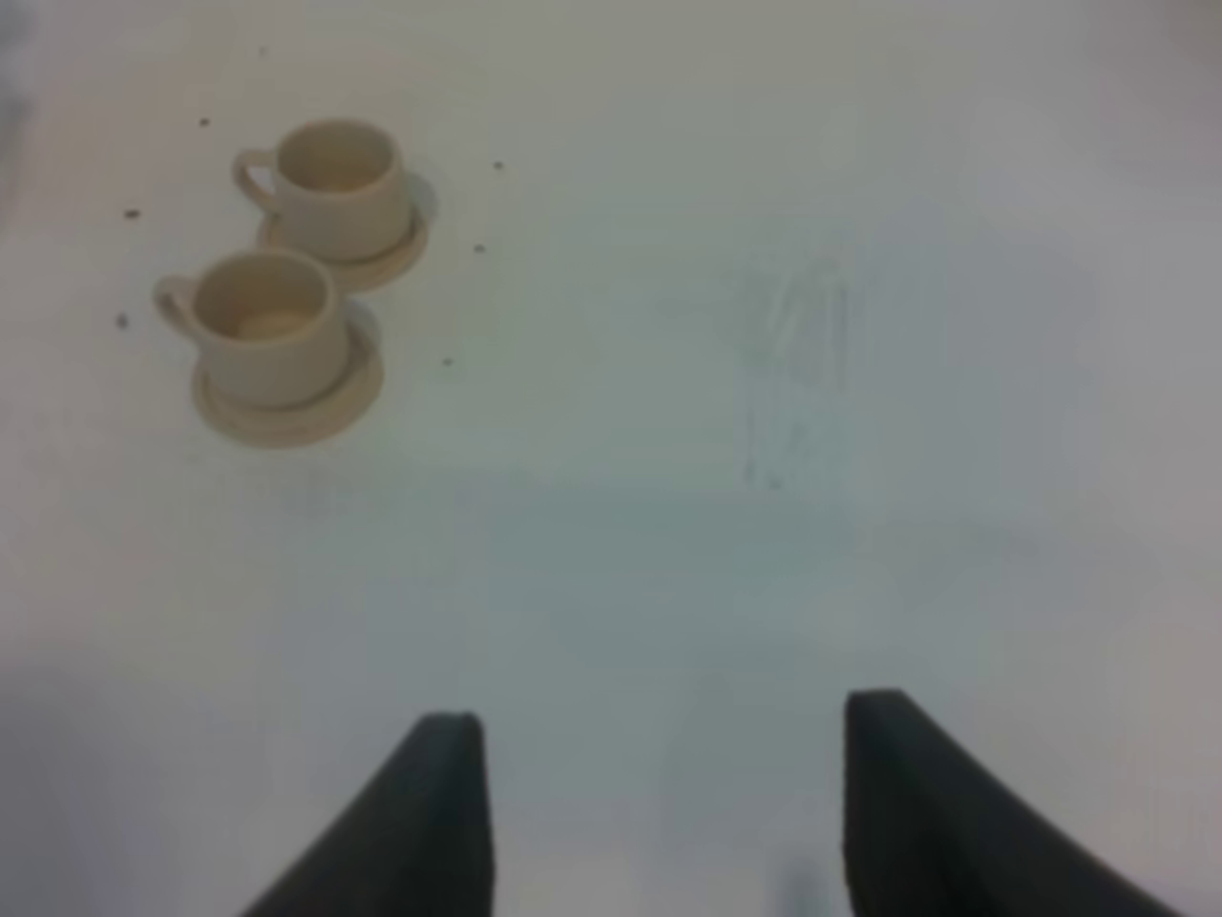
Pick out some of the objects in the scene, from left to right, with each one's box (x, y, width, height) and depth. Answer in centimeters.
1. beige cup: [155, 248, 194, 161]; 46.9 cm
2. beige saucer: [193, 323, 191, 126]; 47.8 cm
3. beige cup: [233, 120, 179, 142]; 52.2 cm
4. beige saucer: [258, 210, 170, 82]; 51.9 cm

